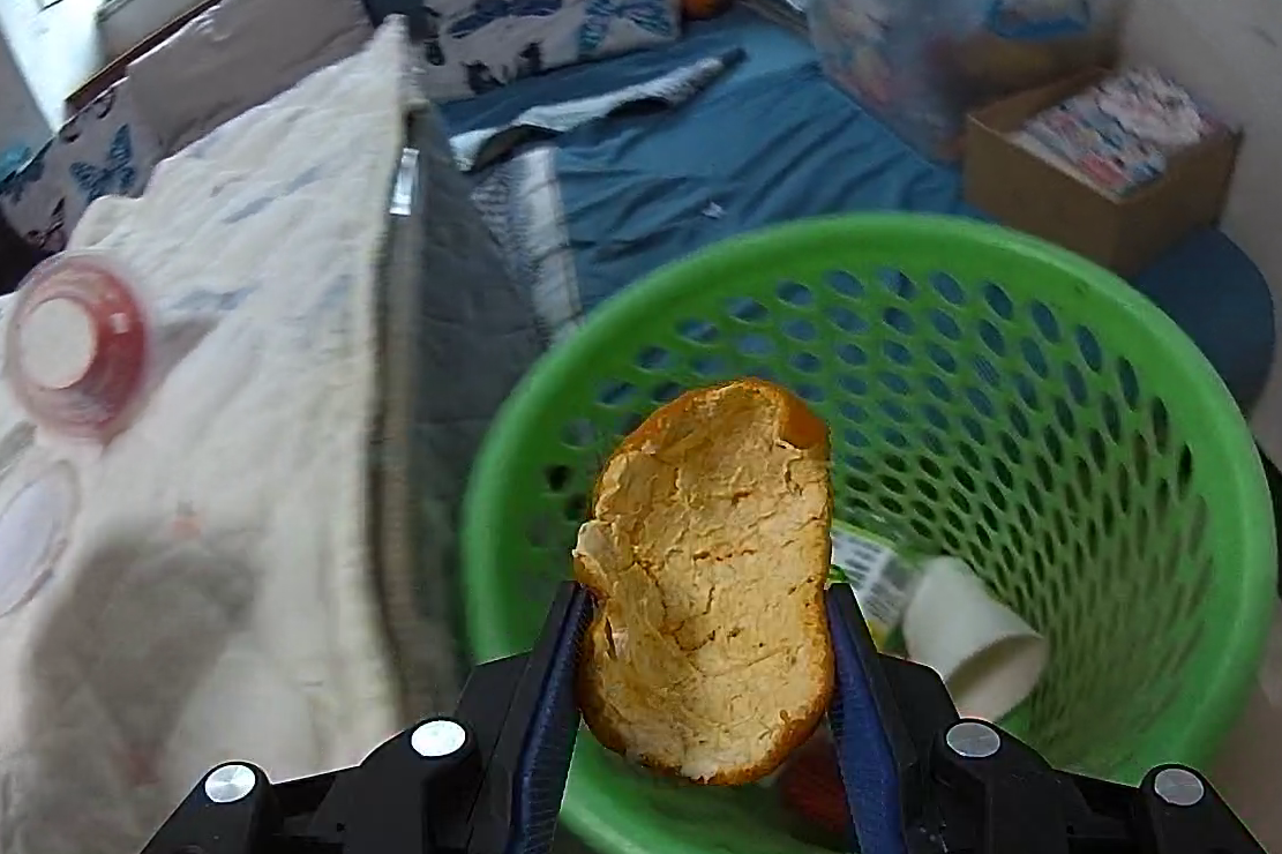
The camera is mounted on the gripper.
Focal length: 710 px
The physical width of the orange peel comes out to four centimetres.
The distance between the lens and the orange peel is eleven centimetres.
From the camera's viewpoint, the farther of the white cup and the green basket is the white cup.
